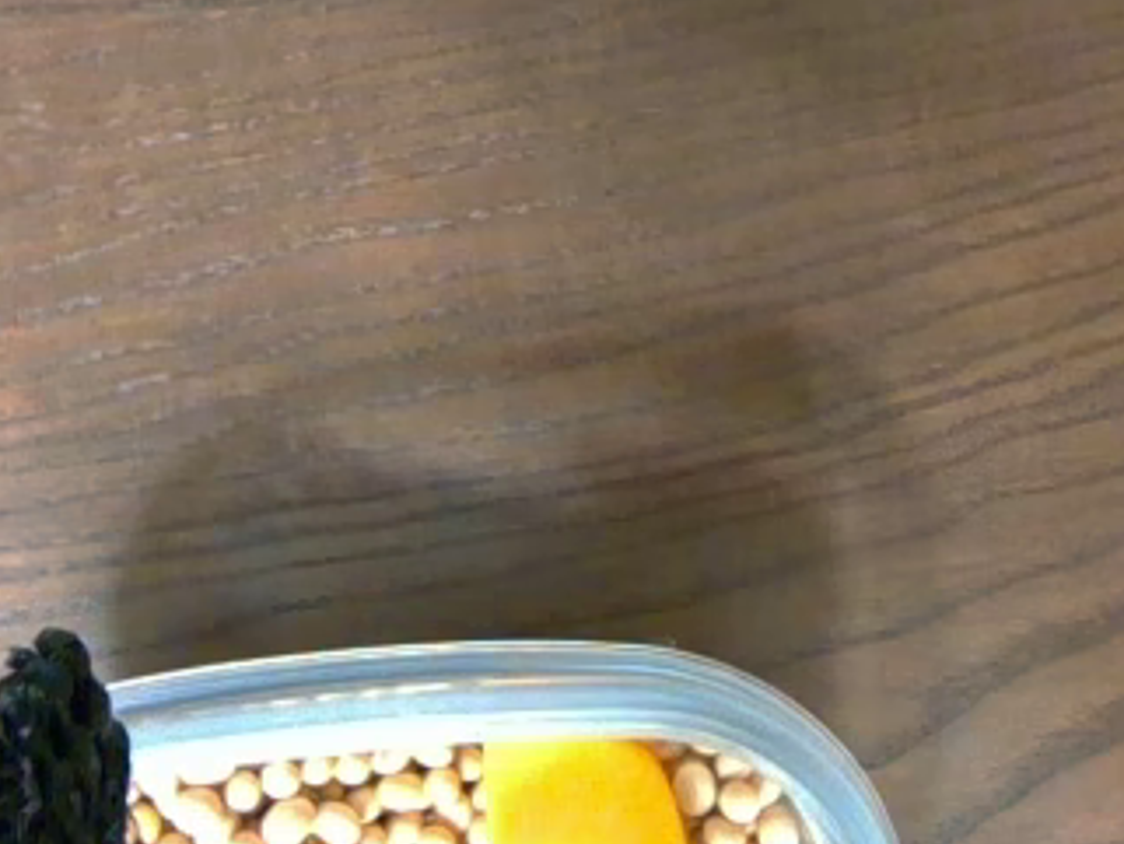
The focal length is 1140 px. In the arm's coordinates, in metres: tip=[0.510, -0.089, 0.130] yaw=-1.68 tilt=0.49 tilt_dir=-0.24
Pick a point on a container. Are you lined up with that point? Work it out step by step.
Container: at (463, 691)
Spot straight below the gripper: (608, 524)
Offset right in the picture ≈ -0.023 m
Offset up in the picture ≈ -0.015 m
Picture right, in the arm's axes = (cos(yaw), sin(yaw)) = (cos(-1.68), sin(-1.68)) = (-0.109, -0.994)
Picture up, in the arm's axes = (-sin(yaw), cos(yaw)) = (0.994, -0.109)
Move = offset right × picture right + offset up × picture up = -0.023 × (-0.109, -0.994) + (-0.015) × (0.994, -0.109) = (-0.012, 0.024) m
New position = tip + move = (0.510, -0.089) + (-0.012, 0.024) = (0.498, -0.065) m
Length of the move = √((-0.012)² + 0.024²) = 0.027 m
Lined up (within 0.02 m)? 0.027 ≥ 0.02, so no
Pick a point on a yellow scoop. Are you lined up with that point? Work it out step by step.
Yellow scoop: at (586, 831)
Spot straight below the gripper: (608, 524)
Offset right in the picture ≈ -0.004 m
Offset up in the picture ≈ -0.038 m
Picture right, in the arm's axes = (cos(yaw), sin(yaw)) = (cos(-1.68), sin(-1.68)) = (-0.109, -0.994)
Picture up, in the arm's axes = (-sin(yaw), cos(yaw)) = (0.994, -0.109)
Move = offset right × picture right + offset up × picture up = -0.004 × (-0.109, -0.994) + (-0.038) × (0.994, -0.109) = (-0.037, 0.008) m
New position = tip + move = (0.510, -0.089) + (-0.037, 0.008) = (0.473, -0.081) m
Length of the move = √((-0.037)² + 0.008²) = 0.038 m
Lined up (within 0.02 m)? 0.038 ≥ 0.02, so no
